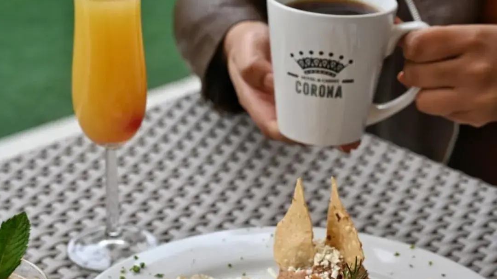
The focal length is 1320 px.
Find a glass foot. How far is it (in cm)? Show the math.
Pixel: (107, 247)
Opposite edges: (68, 254), (156, 238)
Size in the image = √((156 - 68)² + (254 - 238)²) = 89 px
Real size ≈ 6.0 cm
Depth = focal length · real size / size in the image = 1320 · 6.0 / 89 = 89.0 cm
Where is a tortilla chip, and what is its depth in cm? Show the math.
Pixel: (295, 234)
Opposite edges: (292, 266), (300, 179)
Size in the image = √((300 - 292)² + (266 - 179)²) = 87 px
Real size ≈ 5.4 cm
Depth = focal length · real size / size in the image = 1320 · 5.4 / 87 = 81.9 cm
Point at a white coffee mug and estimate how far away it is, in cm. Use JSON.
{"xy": [331, 63], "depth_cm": 79.1}
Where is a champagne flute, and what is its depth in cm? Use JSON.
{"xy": [107, 92], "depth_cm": 89.3}
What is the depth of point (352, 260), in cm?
79.9
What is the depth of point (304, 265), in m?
0.812
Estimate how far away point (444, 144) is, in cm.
109.3
